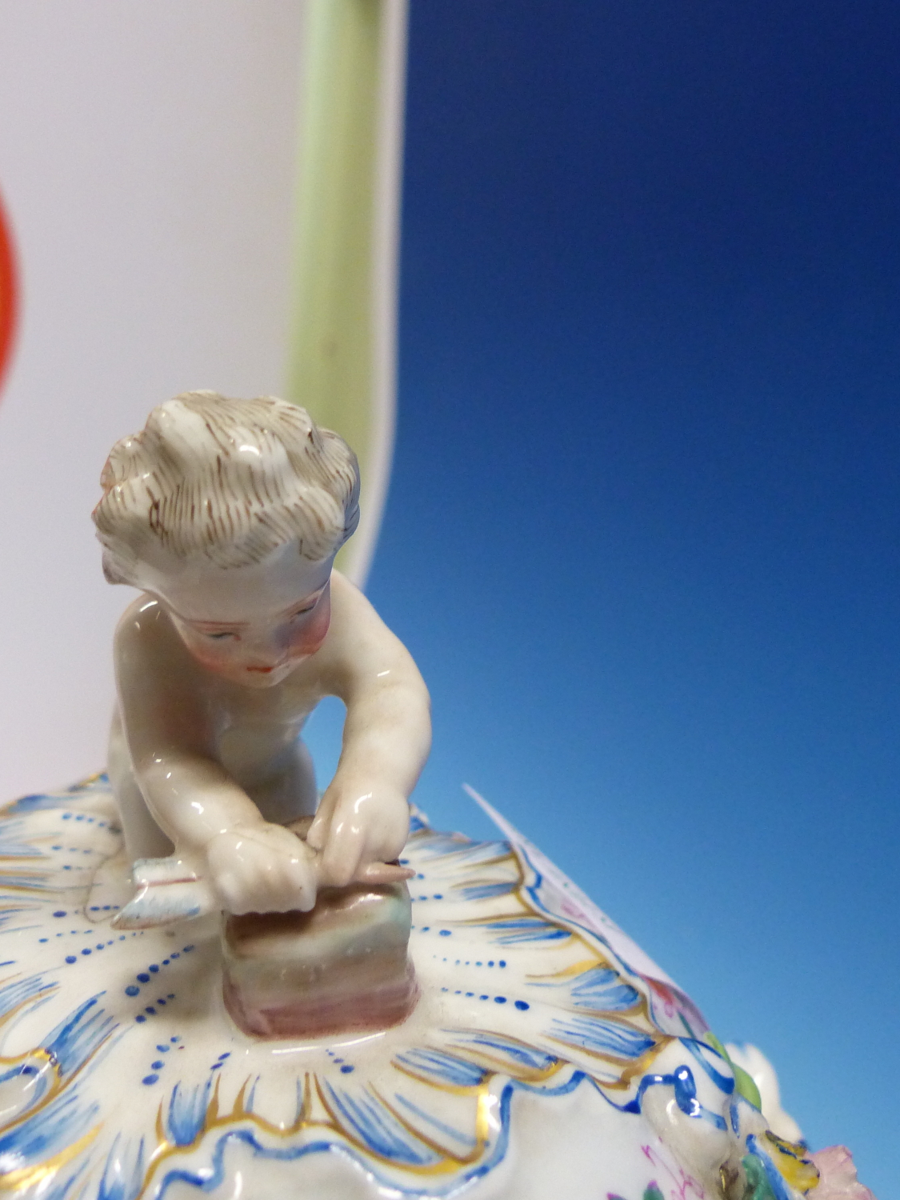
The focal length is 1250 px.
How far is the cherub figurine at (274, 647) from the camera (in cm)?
10.4
